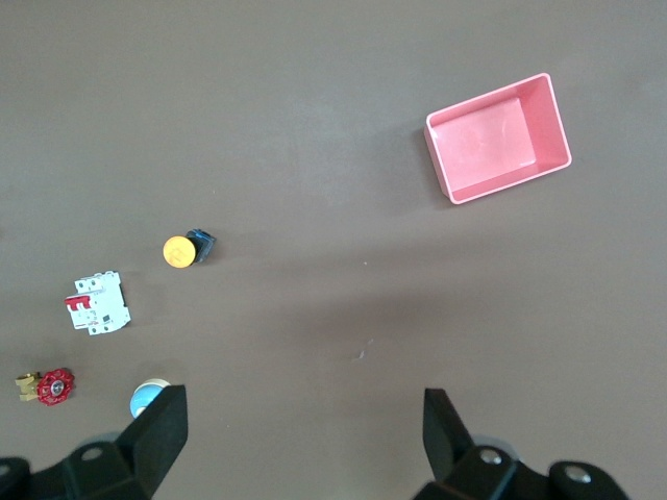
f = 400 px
width check, the yellow cap vs 2 centimetres: is it wider
(Y/N)
Answer:
Y
Tell me the distance from the camera to the yellow cap. I need it in centimeters. Leave out the unit.
Answer:
48.6
Give me the range from the camera to the pink box. I need it in centimeters. Leave out the unit.
Answer:
52.5
